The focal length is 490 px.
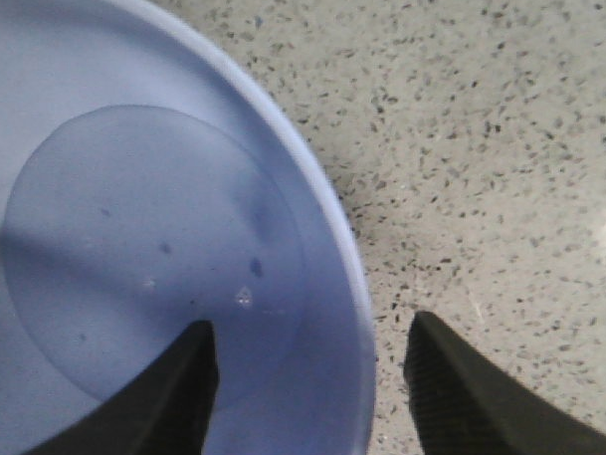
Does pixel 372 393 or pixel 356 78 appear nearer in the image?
pixel 372 393

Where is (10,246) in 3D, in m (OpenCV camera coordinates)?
(-0.100, 0.006, 0.171)

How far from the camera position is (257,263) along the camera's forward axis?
15.7 cm

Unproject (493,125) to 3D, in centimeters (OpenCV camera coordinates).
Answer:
(5.7, -3.1, 14.6)

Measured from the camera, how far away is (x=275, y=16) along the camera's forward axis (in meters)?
0.153

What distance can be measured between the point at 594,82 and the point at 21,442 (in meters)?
0.203

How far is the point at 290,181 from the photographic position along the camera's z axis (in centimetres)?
14.2

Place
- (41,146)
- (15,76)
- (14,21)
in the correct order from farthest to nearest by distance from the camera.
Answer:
(41,146) > (15,76) > (14,21)

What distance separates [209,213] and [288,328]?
0.147 feet

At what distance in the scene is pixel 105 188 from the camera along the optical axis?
0.529 ft

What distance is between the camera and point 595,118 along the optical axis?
14.1cm

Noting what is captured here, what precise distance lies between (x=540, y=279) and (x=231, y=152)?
0.340 feet

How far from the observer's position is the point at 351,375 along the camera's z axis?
9.8cm

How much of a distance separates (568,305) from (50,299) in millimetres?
170

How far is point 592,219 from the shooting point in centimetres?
14.6

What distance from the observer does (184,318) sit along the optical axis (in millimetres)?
166

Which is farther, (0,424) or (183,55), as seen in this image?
(0,424)

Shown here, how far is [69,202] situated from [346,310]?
4.32 inches

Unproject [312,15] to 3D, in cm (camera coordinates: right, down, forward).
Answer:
(0.3, -6.6, 15.1)

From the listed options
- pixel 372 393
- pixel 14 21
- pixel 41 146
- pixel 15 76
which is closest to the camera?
pixel 372 393

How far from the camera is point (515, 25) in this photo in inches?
5.54

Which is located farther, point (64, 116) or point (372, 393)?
point (64, 116)

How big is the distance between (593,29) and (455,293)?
8.7 cm
